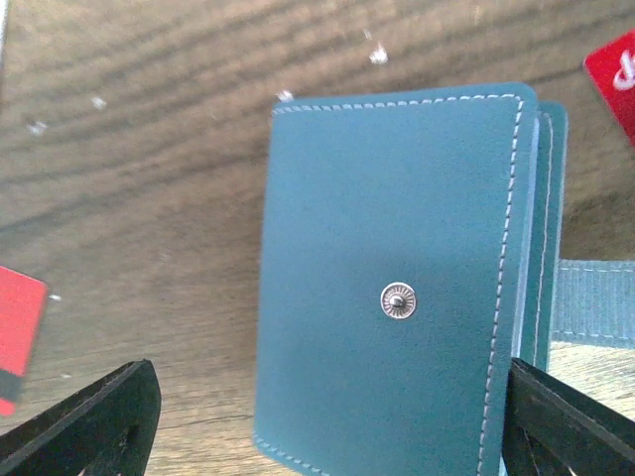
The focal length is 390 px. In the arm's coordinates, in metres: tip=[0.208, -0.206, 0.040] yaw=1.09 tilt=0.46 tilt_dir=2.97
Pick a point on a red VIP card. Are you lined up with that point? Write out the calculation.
Red VIP card: at (23, 293)
Spot straight below the gripper: (327, 374)
Error right in the image ≈ -0.119 m
Error up in the image ≈ 0.017 m
Image right, in the arm's axes = (cos(yaw), sin(yaw)) = (cos(1.09), sin(1.09)) = (0.462, 0.887)
Image up, in the arm's axes = (-sin(yaw), cos(yaw)) = (-0.887, 0.462)
Move = error right * image right + error up * image up = -0.119 * (0.462, 0.887) + 0.017 * (-0.887, 0.462) = (-0.070, -0.098) m
Target = tip + move = (0.208, -0.206) + (-0.070, -0.098) = (0.138, -0.304) m
Length of the move = sqrt((-0.070)^2 + (-0.098)^2) = 0.120 m
Lined up (within 0.02 m)? 0.120 >= 0.02, so no
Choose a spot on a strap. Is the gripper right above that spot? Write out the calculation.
Strap: at (593, 306)
Spot straight below the gripper: (327, 374)
Error right in the image ≈ 0.067 m
Error up in the image ≈ 0.018 m
Image right, in the arm's axes = (cos(yaw), sin(yaw)) = (cos(1.09), sin(1.09)) = (0.462, 0.887)
Image up, in the arm's axes = (-sin(yaw), cos(yaw)) = (-0.887, 0.462)
Move = error right * image right + error up * image up = 0.067 * (0.462, 0.887) + 0.018 * (-0.887, 0.462) = (0.015, 0.068) m
Target = tip + move = (0.208, -0.206) + (0.015, 0.068) = (0.223, -0.138) m
Length of the move = sqrt(0.015^2 + 0.068^2) = 0.070 m
Lined up (within 0.02 m)? 0.070 >= 0.02, so no
